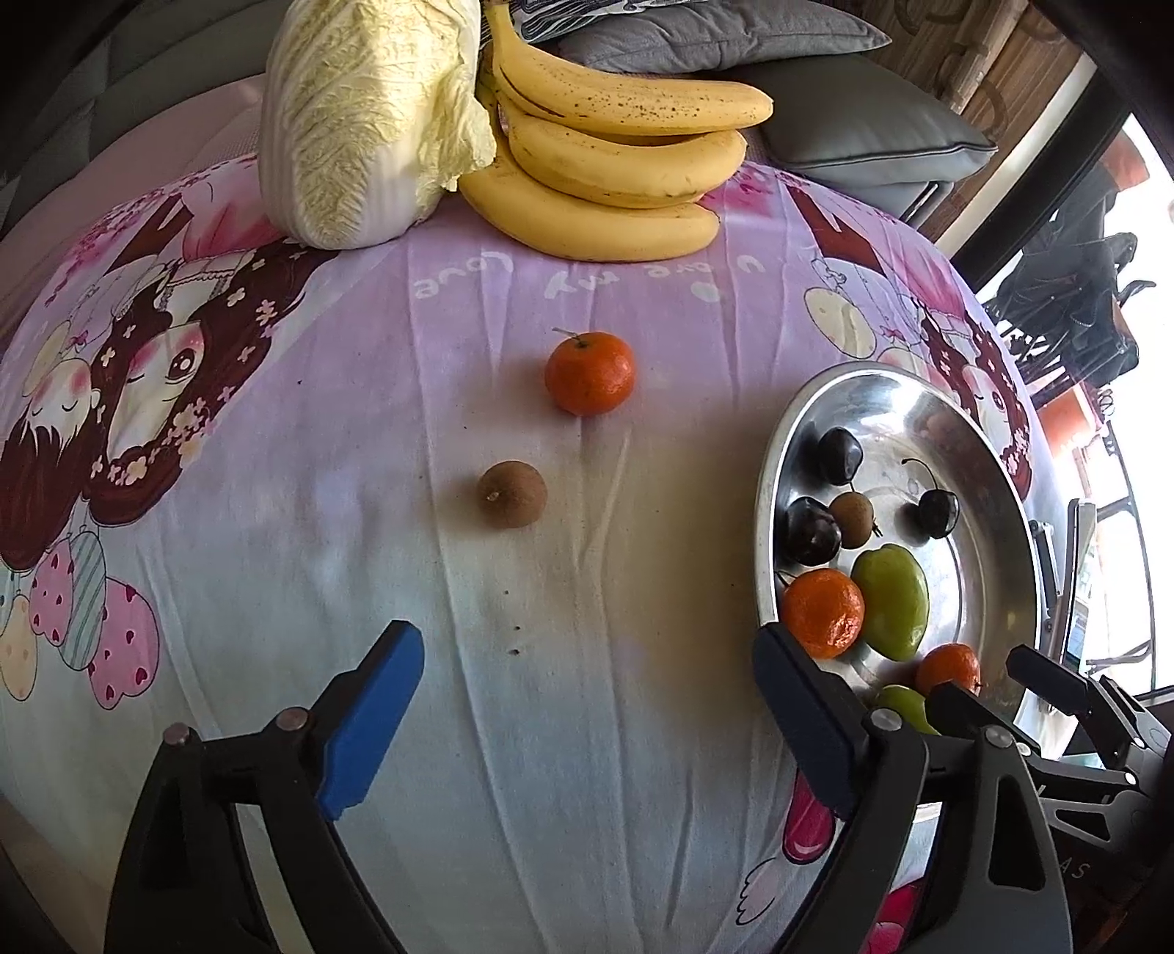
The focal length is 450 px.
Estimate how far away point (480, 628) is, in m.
0.152
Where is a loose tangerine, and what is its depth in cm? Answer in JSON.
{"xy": [591, 373], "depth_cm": 17.0}
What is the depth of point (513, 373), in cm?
18.9
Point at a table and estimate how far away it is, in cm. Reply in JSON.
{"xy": [587, 734], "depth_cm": 14.4}
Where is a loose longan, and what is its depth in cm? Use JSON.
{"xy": [511, 494], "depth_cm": 15.5}
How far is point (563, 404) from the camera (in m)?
0.179
